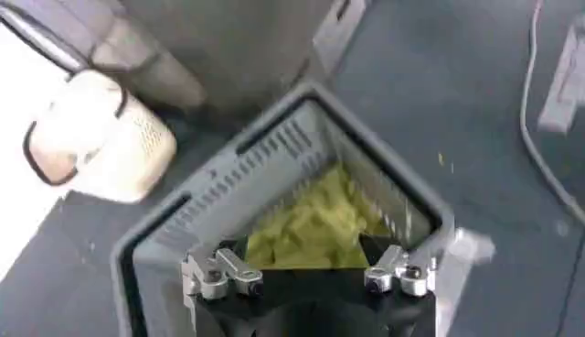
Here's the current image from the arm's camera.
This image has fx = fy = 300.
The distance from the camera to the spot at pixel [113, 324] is 21in.
